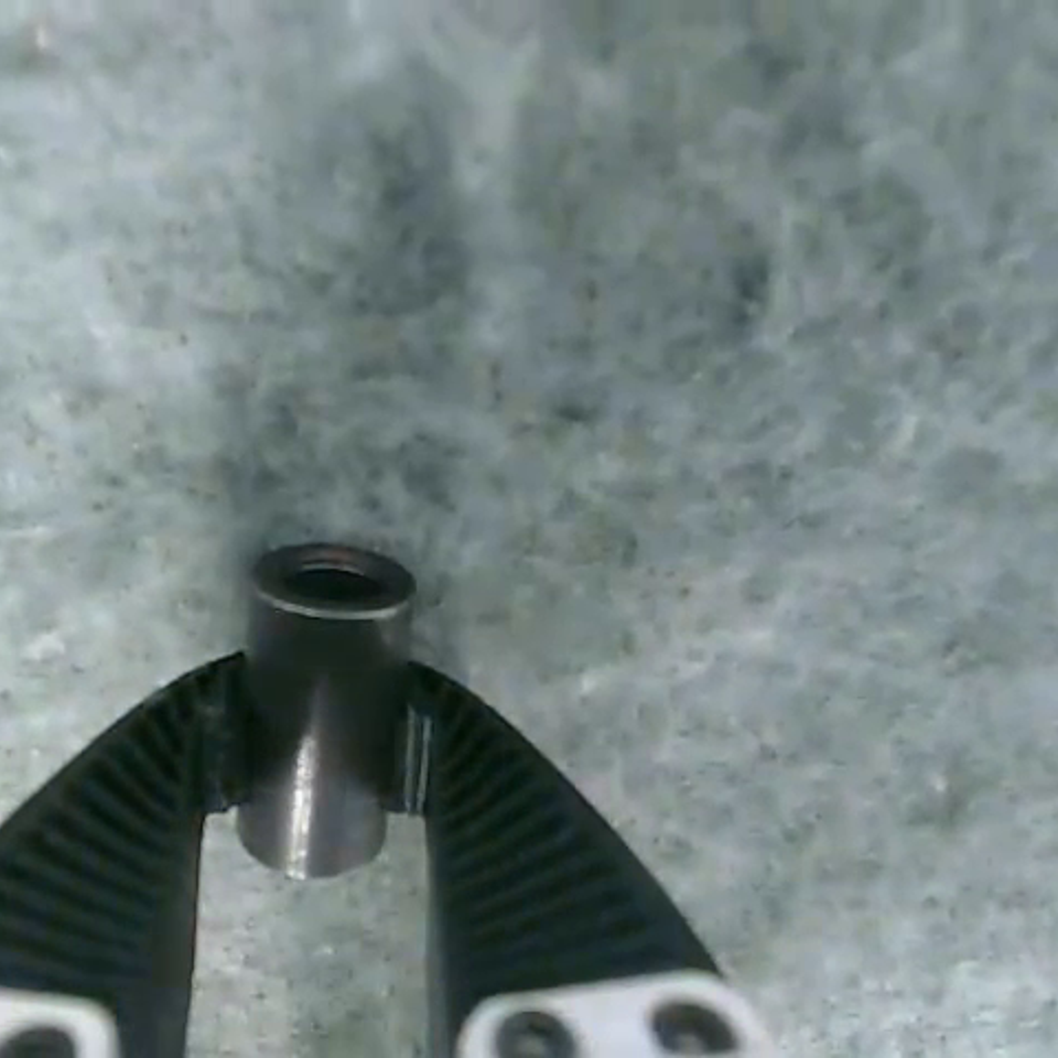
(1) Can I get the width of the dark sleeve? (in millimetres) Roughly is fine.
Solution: I'd estimate 18 mm.
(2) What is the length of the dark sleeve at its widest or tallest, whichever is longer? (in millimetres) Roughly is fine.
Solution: Around 39 mm long.
